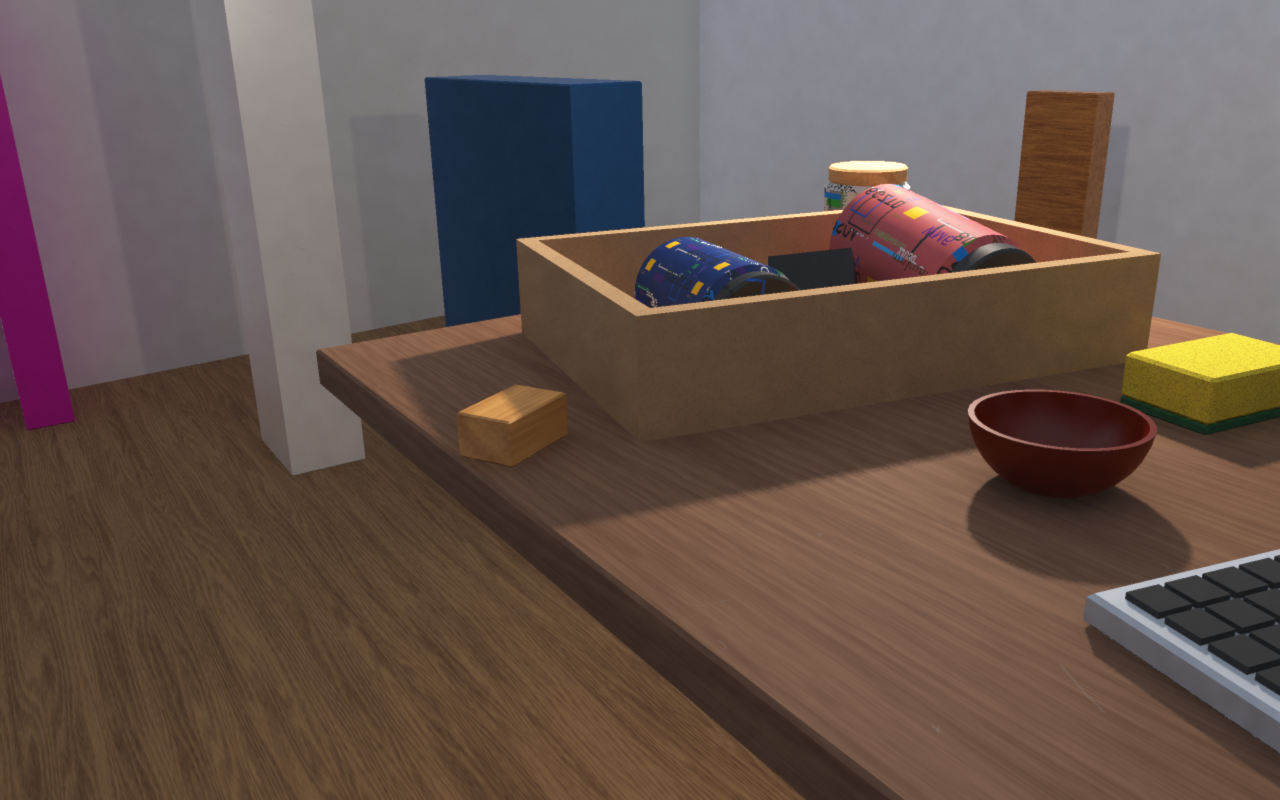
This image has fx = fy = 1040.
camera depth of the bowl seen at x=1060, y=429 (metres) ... 0.56
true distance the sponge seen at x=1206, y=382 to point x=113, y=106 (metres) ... 3.84
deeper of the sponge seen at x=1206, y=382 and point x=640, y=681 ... point x=640, y=681
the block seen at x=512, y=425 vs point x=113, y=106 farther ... point x=113, y=106
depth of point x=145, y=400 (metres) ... 3.59
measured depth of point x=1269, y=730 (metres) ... 0.33
